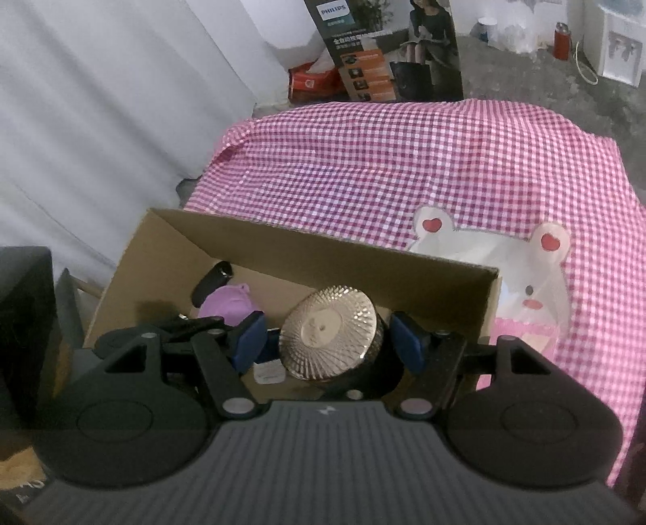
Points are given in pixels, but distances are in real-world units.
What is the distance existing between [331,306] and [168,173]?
1.325 meters

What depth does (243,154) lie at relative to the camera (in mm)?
430

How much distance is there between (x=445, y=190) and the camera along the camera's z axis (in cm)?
28.6

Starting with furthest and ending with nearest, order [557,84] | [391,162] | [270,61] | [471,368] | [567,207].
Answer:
[270,61], [557,84], [391,162], [567,207], [471,368]

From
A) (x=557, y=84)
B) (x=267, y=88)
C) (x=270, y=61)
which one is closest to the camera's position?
(x=557, y=84)

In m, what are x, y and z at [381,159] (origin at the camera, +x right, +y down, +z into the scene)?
(0.062, -0.103, 0.331)

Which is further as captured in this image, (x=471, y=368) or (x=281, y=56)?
(x=281, y=56)

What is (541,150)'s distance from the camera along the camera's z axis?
25.3 centimetres

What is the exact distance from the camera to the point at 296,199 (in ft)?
1.174

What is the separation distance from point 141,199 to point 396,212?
3.860ft

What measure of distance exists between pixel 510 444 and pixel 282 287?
0.280 m

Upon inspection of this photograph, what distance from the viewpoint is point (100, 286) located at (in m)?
0.905

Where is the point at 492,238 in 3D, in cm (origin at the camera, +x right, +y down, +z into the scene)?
(15.1, -1.0, 24.4)

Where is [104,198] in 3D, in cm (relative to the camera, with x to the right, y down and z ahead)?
(-87.2, -20.2, 92.9)

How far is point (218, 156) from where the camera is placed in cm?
44.2

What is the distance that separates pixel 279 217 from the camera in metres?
0.354

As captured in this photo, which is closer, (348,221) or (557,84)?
(348,221)

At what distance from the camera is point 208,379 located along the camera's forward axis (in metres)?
0.065

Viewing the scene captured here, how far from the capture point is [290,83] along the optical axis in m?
1.193

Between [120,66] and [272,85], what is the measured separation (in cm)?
73.1

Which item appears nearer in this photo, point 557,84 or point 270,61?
point 557,84

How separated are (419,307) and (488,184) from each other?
149 mm

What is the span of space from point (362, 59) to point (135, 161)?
978 mm
